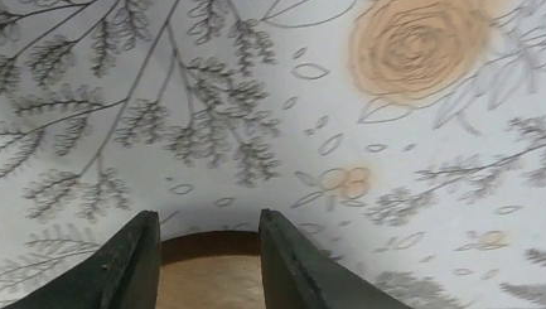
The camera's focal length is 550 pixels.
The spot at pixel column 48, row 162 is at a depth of 16.2 centimetres.
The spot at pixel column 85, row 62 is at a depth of 14.5 centimetres.
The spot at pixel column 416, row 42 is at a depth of 15.8 centimetres.
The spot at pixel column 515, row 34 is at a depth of 16.2 centimetres.
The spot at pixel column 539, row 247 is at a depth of 22.1 centimetres.
